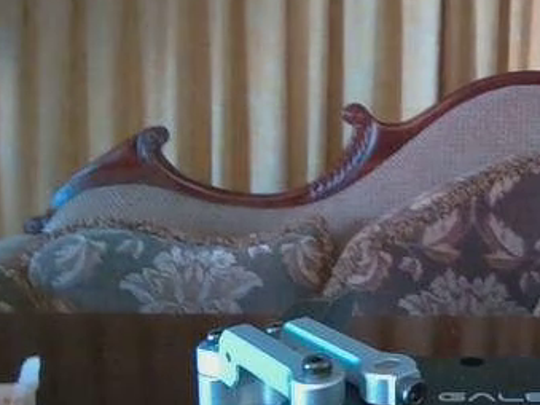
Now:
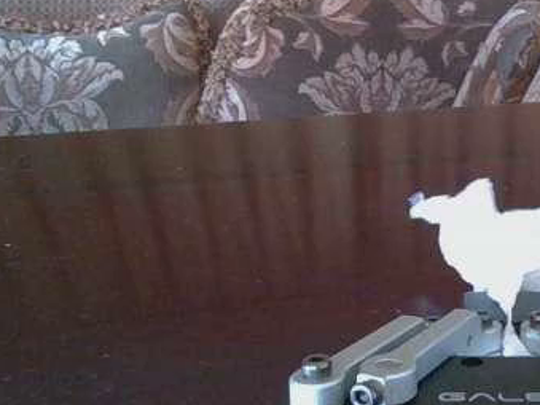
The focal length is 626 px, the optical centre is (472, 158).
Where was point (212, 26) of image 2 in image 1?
[335, 248]
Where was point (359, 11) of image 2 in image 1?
[454, 243]
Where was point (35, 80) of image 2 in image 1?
[197, 282]
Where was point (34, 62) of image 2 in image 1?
[199, 268]
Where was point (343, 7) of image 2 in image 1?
[441, 238]
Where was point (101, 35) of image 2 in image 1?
[251, 250]
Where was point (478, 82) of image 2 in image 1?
out of view
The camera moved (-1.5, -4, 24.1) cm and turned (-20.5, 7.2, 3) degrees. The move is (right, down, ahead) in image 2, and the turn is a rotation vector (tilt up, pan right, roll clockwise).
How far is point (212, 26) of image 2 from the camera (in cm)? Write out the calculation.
Same point in image 1: (335, 248)
Lens distortion: small
Corrected for the turn = (335, 248) rotated by (20.5, -7.2, -3) degrees = (246, 30)
Shift in x = 246 - 212 = 34 px
Pixels from centre = 246 - 472 = -226 px
Depth = (focal length * move right - pixels from centre * move ahead) / shift = (626 * (-1.5) - (-226) * 24.1) / 34 = (-939 - (-5446.6)) / 34 = 4507.6 / 34 = 132.6 cm
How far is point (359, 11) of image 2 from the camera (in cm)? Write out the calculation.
Same point in image 1: (454, 243)
Lens distortion: small
Corrected for the turn = (454, 243) rotated by (20.5, -7.2, -3) degrees = (371, 19)
Shift in x = 371 - 359 = 12 px
Pixels from centre = 371 - 472 = -101 px
Depth = (focal length * move right - pixels from centre * move ahead) / shift = (626 * (-1.5) - (-101) * 24.1) / 12 = (-939 - (-2434.1)) / 12 = 1495.1 / 12 = 124.6 cm
